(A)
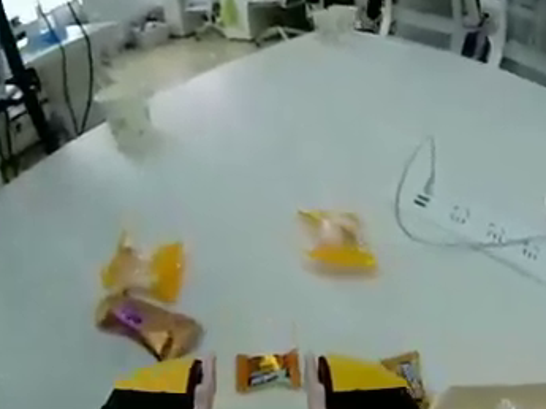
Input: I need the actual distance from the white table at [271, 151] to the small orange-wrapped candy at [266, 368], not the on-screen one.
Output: They're about 10.4 inches apart.
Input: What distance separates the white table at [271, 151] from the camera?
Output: Maybe 15.9 inches.
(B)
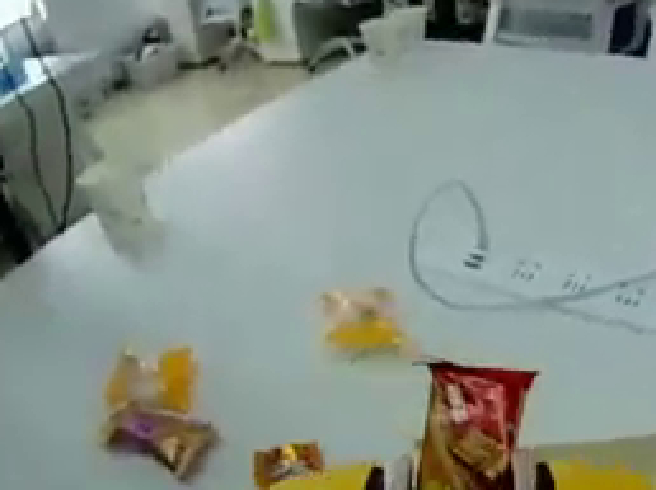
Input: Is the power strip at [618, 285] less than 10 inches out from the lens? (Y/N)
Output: N
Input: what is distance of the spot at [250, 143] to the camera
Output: Its depth is about 29.2 inches.
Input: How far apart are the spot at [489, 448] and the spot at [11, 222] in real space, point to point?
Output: ~36.5 inches
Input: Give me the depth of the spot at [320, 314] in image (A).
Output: The spot at [320, 314] in image (A) sits about 9.4 inches away.
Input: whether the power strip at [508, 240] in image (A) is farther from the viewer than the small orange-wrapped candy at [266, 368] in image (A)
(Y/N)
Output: Y
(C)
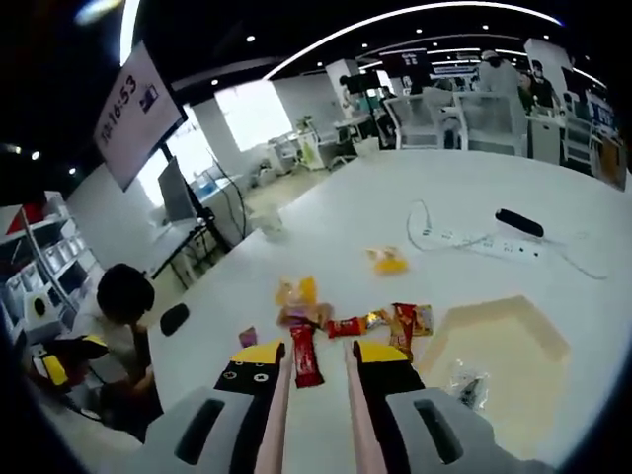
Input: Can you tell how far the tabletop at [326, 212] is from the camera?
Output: 23.1 inches.
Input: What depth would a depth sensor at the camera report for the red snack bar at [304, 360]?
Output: 9.6 inches.
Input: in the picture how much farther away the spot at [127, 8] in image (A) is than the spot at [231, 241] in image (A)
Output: 136.3 inches more distance.
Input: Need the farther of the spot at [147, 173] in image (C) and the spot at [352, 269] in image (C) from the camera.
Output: The spot at [147, 173] in image (C) is further away.
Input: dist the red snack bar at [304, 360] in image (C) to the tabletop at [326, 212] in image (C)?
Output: The distance is about 16.6 inches.
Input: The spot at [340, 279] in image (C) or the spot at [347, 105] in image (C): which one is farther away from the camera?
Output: The spot at [347, 105] in image (C) sits farther back.
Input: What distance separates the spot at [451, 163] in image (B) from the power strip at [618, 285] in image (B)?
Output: The distance is about 10.2 inches.
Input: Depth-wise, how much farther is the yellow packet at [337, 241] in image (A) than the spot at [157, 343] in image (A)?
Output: I'd say 2.0 inches.
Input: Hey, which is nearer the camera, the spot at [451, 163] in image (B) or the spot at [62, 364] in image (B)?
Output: The spot at [62, 364] in image (B) is closest.
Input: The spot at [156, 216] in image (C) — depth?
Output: Estimated at 78.1 inches.
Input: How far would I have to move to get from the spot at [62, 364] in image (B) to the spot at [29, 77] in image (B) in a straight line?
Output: 83.2 inches or so.
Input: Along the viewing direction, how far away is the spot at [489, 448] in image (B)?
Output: It's roughly 4.9 inches from the lens.
